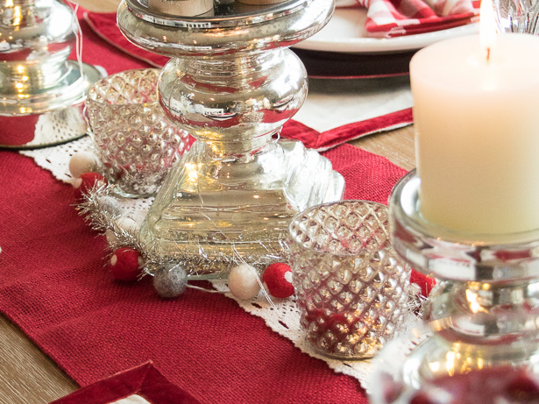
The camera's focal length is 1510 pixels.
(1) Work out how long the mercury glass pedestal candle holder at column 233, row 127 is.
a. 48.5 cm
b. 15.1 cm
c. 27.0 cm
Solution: b. 15.1 cm
